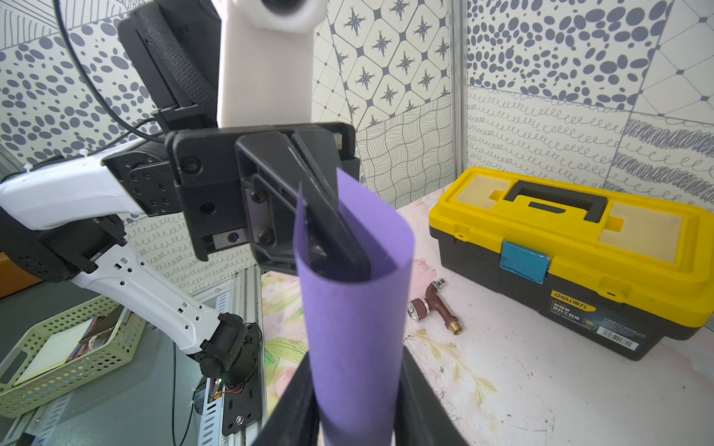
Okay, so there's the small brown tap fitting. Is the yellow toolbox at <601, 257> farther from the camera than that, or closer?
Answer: Closer
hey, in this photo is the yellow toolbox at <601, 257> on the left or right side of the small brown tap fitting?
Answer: Right
